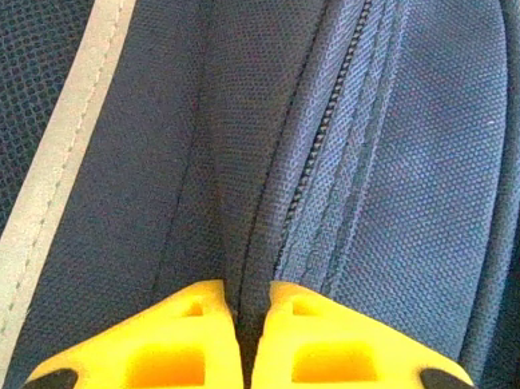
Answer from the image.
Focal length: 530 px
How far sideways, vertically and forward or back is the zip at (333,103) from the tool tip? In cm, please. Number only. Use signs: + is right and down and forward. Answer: (1.6, -3.5, 1.3)
